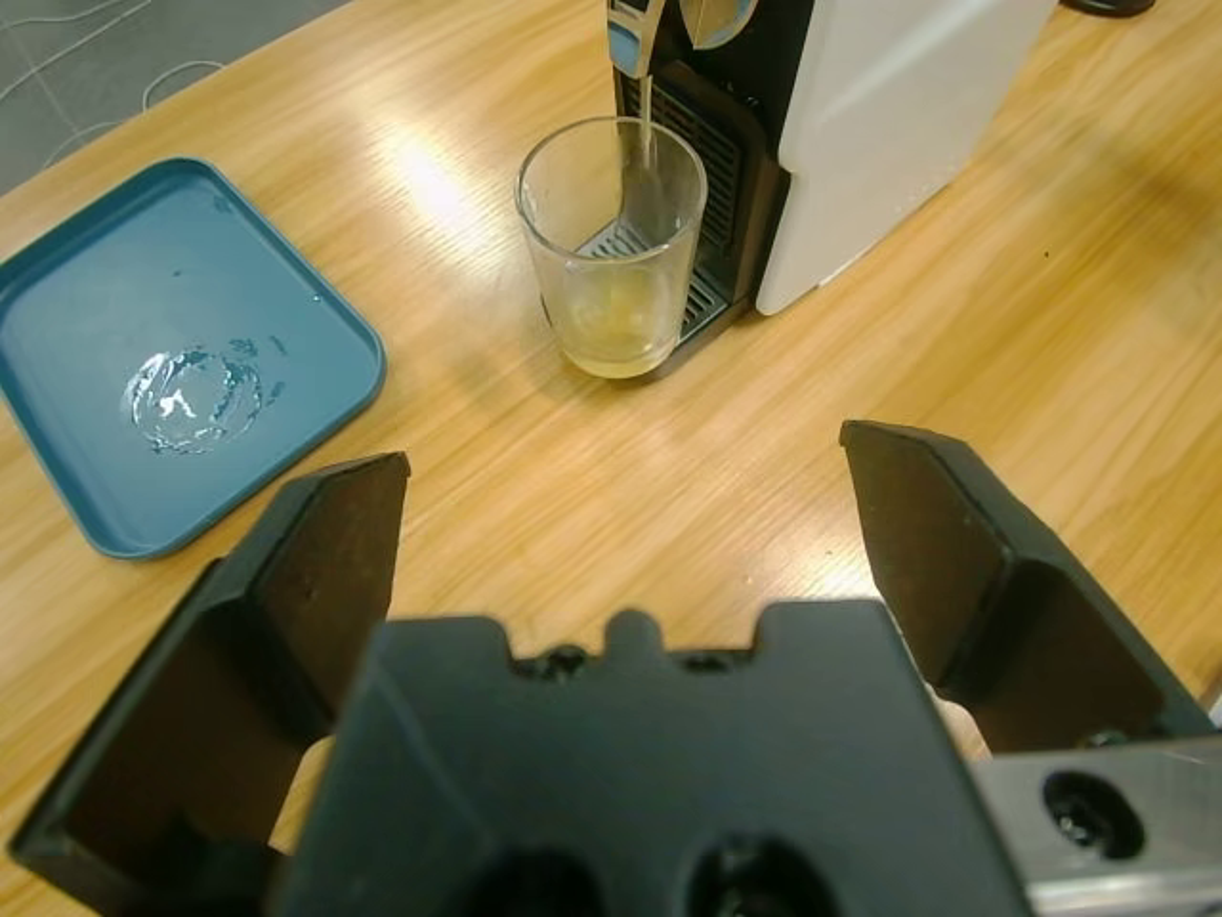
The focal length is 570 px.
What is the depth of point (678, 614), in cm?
26.5
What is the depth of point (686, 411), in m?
0.30
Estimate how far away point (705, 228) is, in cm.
26.9
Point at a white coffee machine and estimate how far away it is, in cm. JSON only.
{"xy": [898, 113], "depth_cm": 23.5}
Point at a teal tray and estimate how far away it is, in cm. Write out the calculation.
Position in the image: (115, 325)
Edge pixels: (33, 445), (304, 260)
Apparent size = sqrt((304 - 33)^2 + (445 - 260)^2) = 328 px
True size: about 17.1 cm
Distance = focal length * true size / apparent size = 570 * 17.1 / 328 = 29.7 cm
